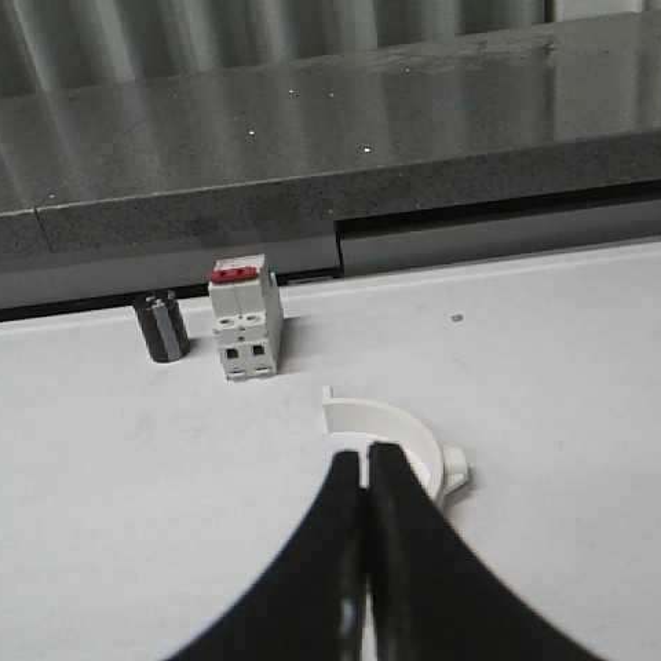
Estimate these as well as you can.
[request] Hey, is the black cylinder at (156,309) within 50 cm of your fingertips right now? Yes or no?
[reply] yes
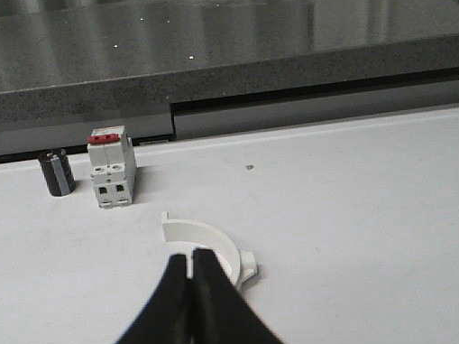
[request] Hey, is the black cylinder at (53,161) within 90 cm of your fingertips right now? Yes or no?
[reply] yes
